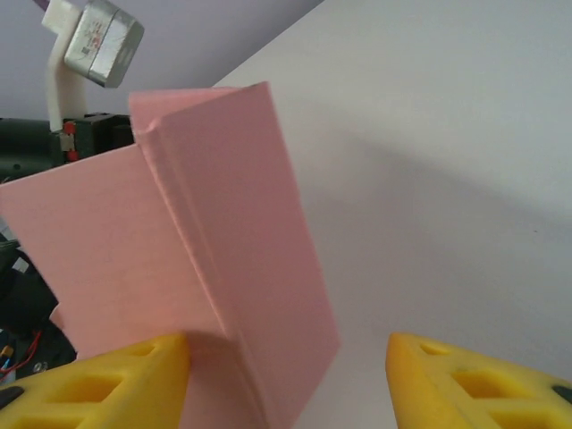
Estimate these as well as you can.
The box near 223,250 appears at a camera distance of 0.091 m.
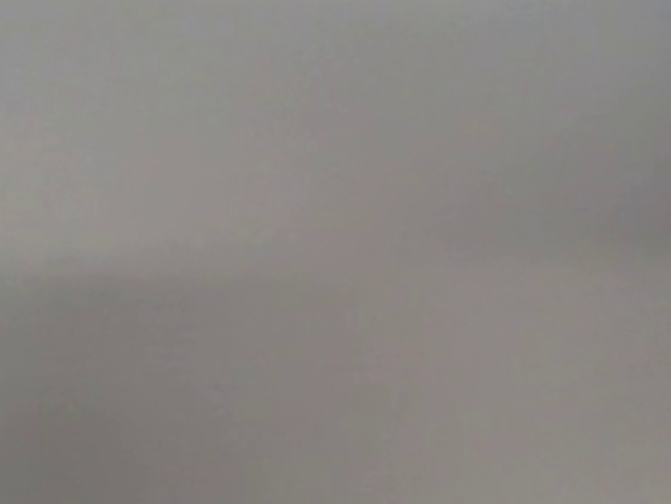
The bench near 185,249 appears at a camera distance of 0.266 m.
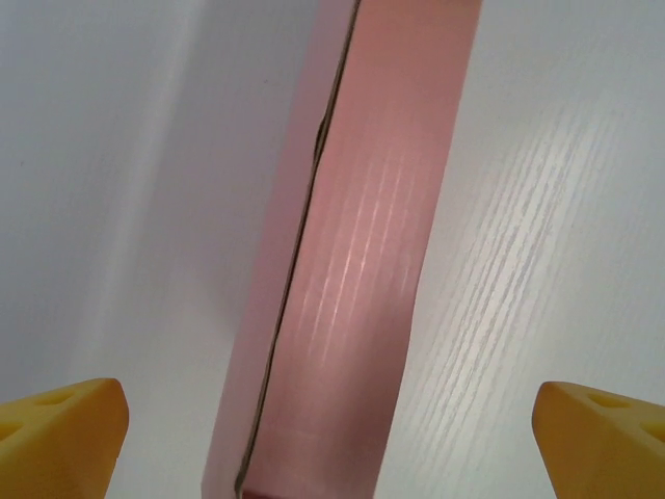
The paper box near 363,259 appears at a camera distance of 0.096 m.
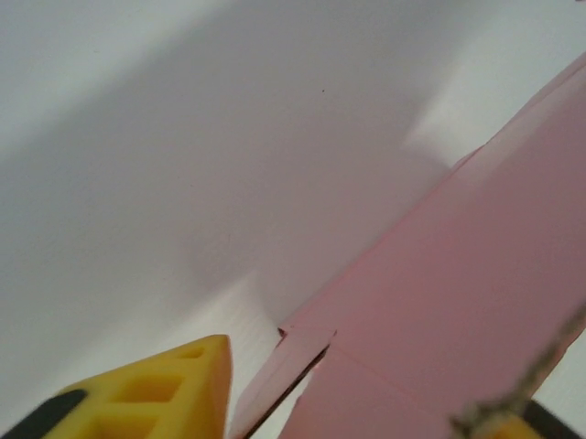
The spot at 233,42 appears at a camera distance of 0.226 m.
